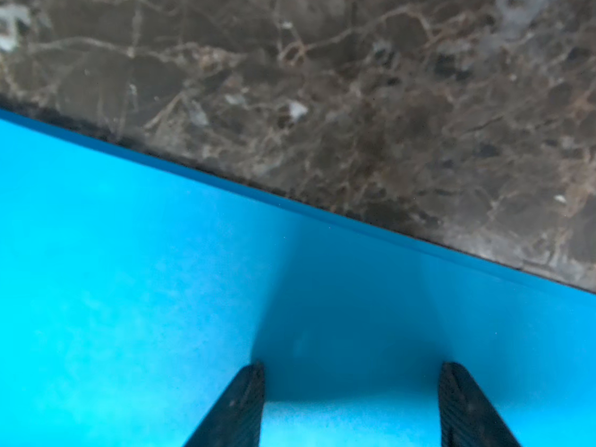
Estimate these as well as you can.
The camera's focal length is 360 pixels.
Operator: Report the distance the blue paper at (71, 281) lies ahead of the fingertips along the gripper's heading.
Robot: 0.5 cm
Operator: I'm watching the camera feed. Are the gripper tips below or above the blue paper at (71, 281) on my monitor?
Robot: Below
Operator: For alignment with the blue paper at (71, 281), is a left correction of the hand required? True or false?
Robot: True
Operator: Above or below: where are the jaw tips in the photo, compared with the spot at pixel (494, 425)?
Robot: Above
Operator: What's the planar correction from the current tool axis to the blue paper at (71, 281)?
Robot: 6.9 cm to the left / 2.6 cm up
